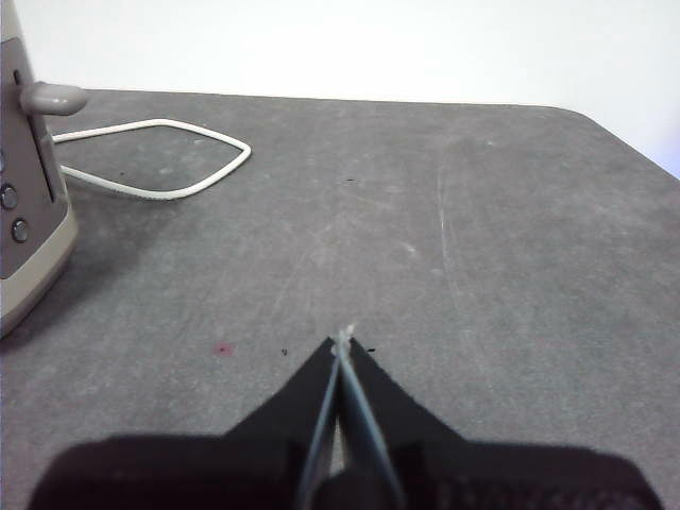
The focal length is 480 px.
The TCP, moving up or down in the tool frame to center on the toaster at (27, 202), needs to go 0.1 centimeters up.
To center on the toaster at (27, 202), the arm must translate left.
